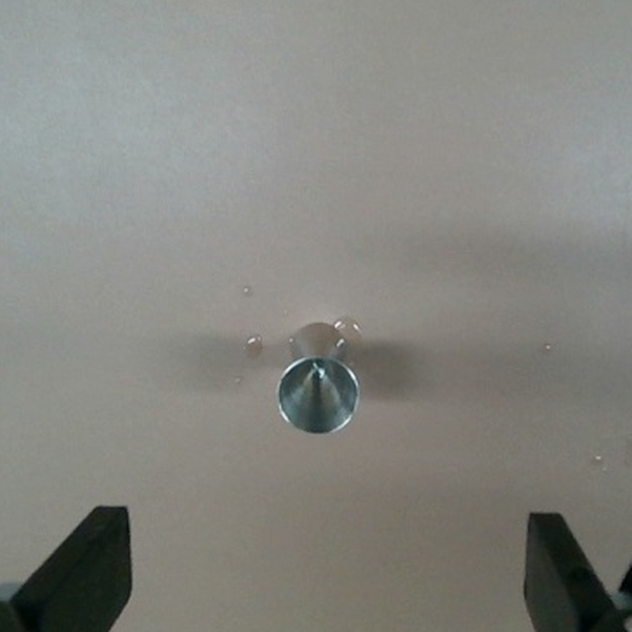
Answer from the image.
the silvery hourglass-shaped measuring cup near (318, 391) camera depth	400 mm
the silvery hourglass-shaped measuring cup near (318, 391) horizontal side vs hand	left
